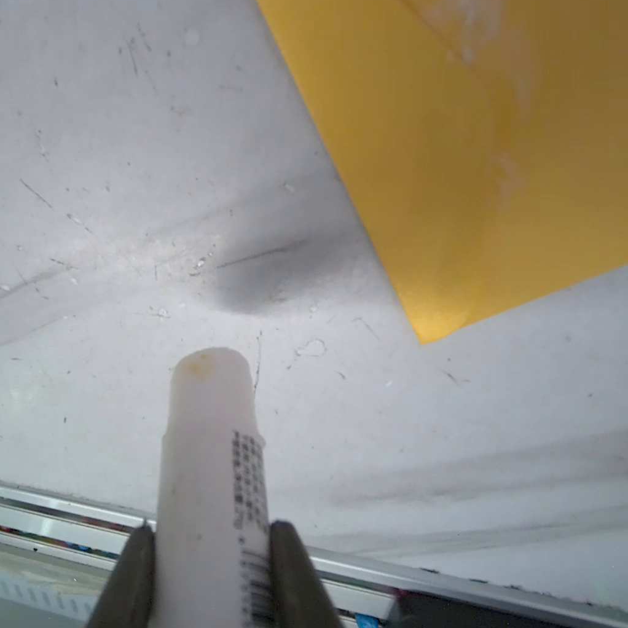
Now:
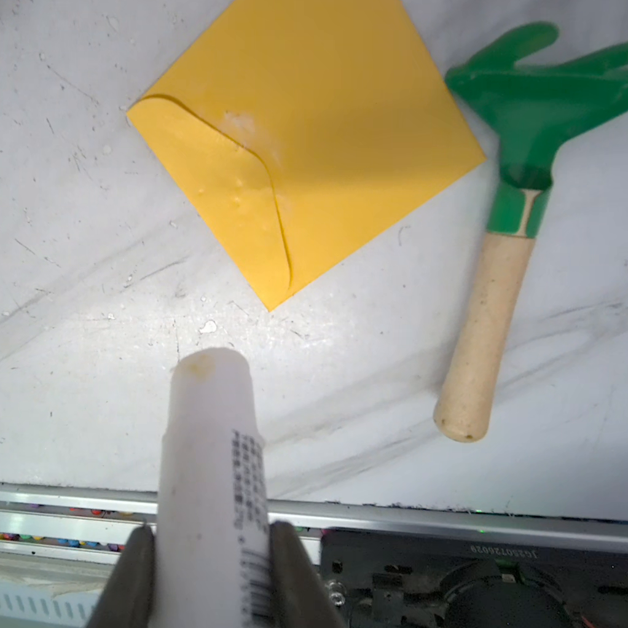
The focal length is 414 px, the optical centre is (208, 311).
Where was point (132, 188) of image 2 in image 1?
[228, 116]
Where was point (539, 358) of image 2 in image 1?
out of view
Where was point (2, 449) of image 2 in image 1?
out of view
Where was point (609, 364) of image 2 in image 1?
out of view
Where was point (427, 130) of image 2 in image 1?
out of view
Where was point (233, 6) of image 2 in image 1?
out of view
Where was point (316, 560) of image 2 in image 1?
[383, 616]
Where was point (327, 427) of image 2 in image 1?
[453, 494]
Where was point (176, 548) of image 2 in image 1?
on the gripper
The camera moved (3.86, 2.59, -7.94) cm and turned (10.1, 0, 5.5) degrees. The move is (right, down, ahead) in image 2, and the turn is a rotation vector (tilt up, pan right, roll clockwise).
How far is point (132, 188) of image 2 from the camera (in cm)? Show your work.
Same point in image 1: (228, 116)
Lens distortion: small, but non-square pixels can throw off triangulation
Depth ≈ 20.1 cm
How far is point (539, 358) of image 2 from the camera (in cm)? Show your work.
Same point in image 1: out of view, so can't triangulate
Depth ≈ 19.7 cm
